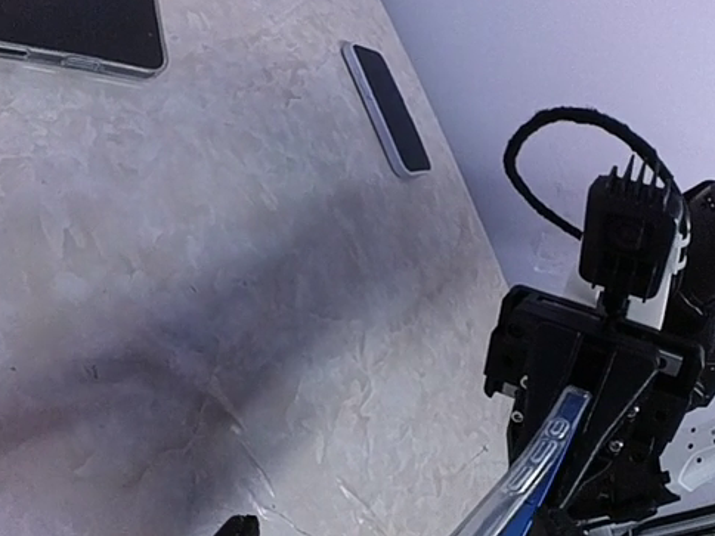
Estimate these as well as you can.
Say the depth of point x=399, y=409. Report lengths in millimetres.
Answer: ~368 mm.
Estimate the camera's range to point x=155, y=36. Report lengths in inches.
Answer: ~10.8 in.
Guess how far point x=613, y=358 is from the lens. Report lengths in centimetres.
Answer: ~19.7 cm.
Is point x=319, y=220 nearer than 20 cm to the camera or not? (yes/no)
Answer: No.
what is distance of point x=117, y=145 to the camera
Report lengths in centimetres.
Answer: ~24.6 cm.
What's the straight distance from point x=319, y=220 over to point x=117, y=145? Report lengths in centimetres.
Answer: ~16.1 cm.
